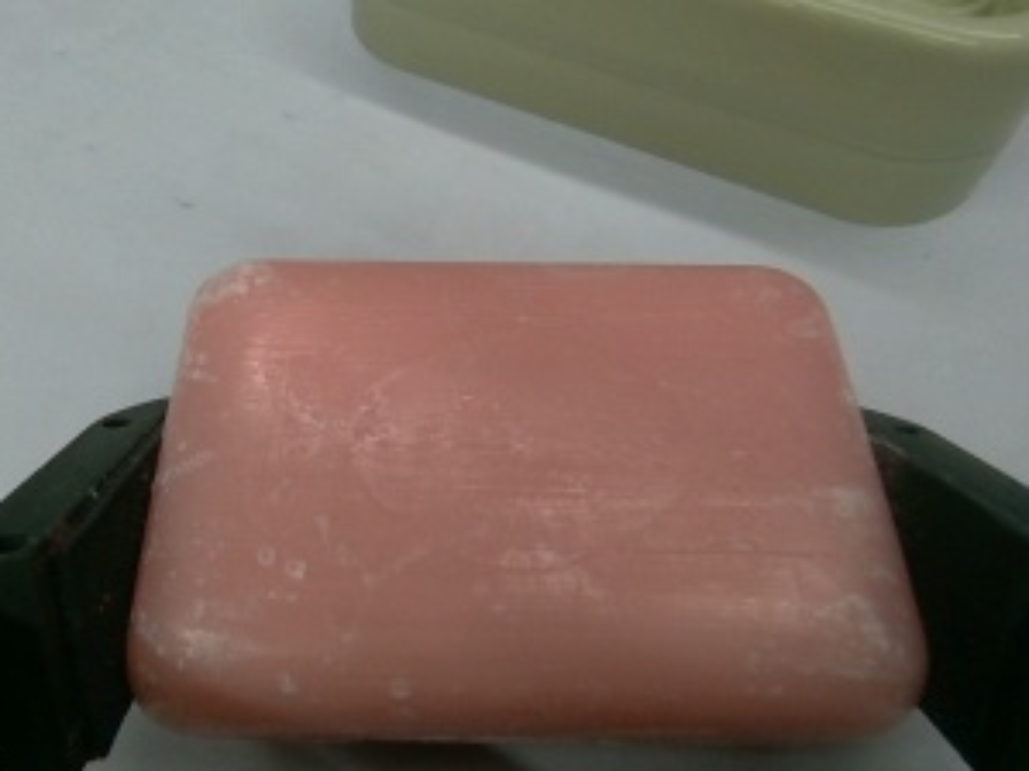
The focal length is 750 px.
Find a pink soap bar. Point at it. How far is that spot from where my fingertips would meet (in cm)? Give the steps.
Where the fingertips would meet: at (494, 456), depth ≈ 11.2 cm
Pink soap bar: at (521, 524), depth ≈ 6.8 cm
Ahead = object depth - fingertip depth = 6.8 - 11.2 = -4.4 cm
Right of the fingertips ≈ -0.1 cm
Down from the fingertips ≈ 0.4 cm
Total distance = sqrt(ahead^2 + right^2 + down^2) = sqrt((-4.4)^2 + (-0.1)^2 + 0.4^2) = 4.4 cm
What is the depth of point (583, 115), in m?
0.135
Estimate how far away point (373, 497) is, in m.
0.070
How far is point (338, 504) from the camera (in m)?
0.069
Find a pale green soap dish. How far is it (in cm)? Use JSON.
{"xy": [844, 101], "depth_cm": 11.1}
